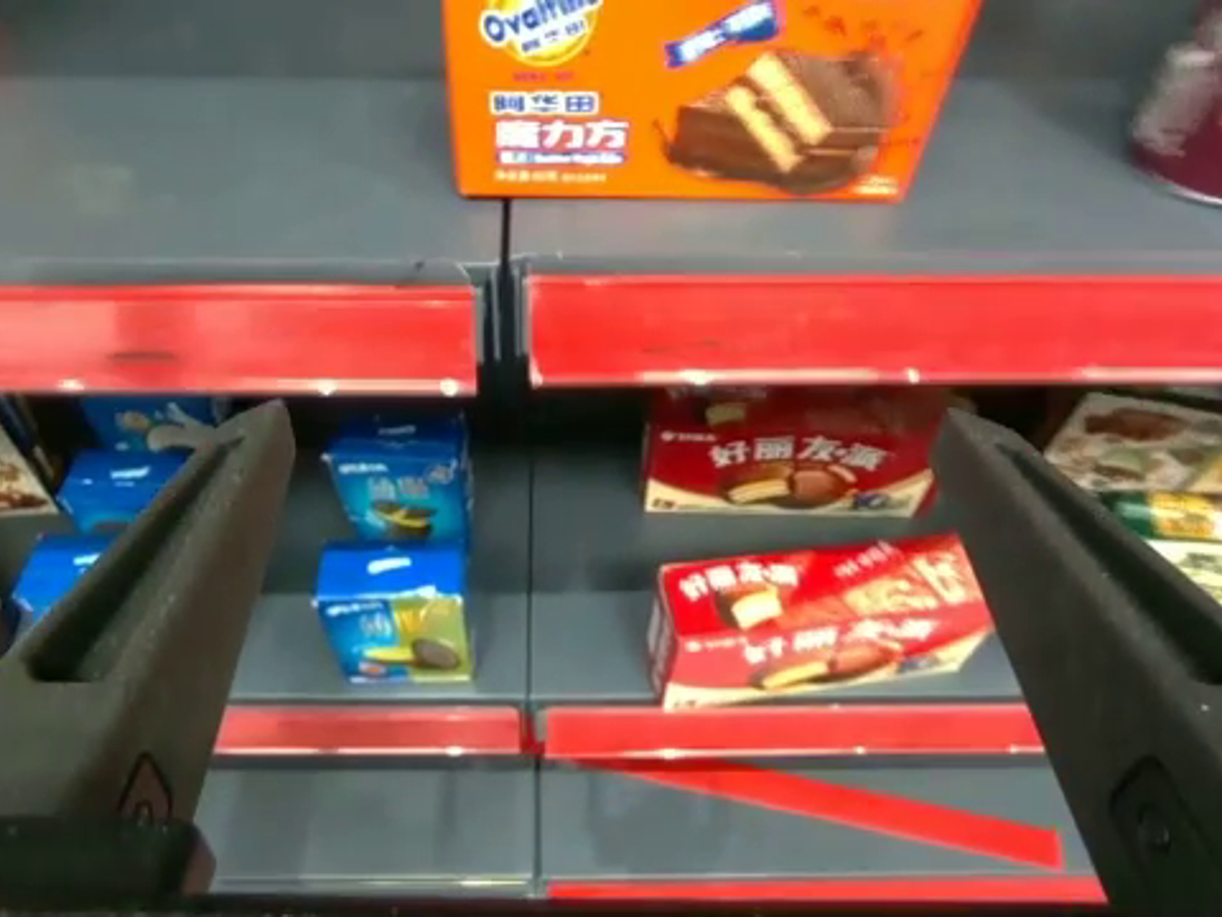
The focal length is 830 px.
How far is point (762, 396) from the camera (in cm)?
62.3
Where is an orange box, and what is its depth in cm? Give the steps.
Location: (703, 95)
Edge pixels: (449, 100), (943, 100)
Apparent span = 943 - 449 = 494 px
Physical span ≈ 17.4 cm
Distance from the camera = focal length · physical span / apparent span = 830 · 17.4 / 494 = 29.2 cm
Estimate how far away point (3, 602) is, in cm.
66.2
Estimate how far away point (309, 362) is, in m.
0.311
